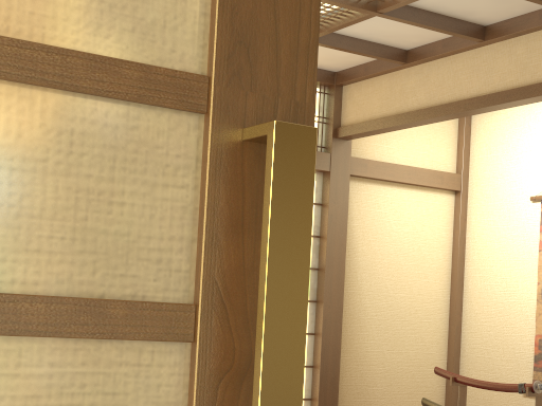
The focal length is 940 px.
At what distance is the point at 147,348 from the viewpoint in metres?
0.71

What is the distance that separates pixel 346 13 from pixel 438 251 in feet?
9.04

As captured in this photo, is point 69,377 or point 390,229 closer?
point 69,377

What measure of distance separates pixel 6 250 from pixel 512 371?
7.18m

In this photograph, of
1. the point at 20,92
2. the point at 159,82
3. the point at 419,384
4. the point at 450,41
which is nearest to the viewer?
the point at 20,92

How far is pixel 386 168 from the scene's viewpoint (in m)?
7.58

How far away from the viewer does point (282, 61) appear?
0.78 metres

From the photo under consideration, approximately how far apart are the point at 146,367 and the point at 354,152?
6.85 metres

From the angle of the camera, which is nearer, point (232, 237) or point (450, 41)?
point (232, 237)

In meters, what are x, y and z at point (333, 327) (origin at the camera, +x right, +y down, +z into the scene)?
(0.48, 0.95, 7.19)

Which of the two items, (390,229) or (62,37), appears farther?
(390,229)

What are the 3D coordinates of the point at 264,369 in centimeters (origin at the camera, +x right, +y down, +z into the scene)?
(-1, 12, 70)

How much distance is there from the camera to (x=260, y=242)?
0.76 meters

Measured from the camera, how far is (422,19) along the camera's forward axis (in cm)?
580

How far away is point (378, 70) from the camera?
6924 mm

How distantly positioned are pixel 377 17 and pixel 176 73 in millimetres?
5414

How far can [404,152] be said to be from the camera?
25.5 ft

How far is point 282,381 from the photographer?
71cm

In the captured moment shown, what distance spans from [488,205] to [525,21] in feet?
7.61

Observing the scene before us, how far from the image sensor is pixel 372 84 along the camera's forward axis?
7080 mm

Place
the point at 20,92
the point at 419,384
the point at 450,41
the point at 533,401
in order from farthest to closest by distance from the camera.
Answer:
the point at 419,384, the point at 533,401, the point at 450,41, the point at 20,92

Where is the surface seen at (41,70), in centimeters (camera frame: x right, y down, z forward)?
(-16, -10, 67)

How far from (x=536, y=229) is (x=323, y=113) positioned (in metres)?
1.86
